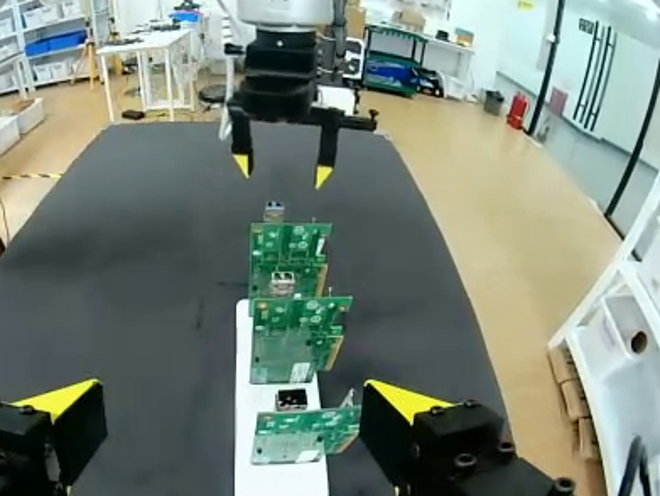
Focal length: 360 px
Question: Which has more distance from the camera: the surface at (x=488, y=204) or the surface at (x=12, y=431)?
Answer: the surface at (x=488, y=204)

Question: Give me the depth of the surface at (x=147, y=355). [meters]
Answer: 0.32 m

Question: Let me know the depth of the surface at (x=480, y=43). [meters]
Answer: 3.79 m

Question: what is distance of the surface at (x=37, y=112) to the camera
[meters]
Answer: 2.29 m

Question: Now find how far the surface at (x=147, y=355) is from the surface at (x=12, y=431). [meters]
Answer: 0.31 m

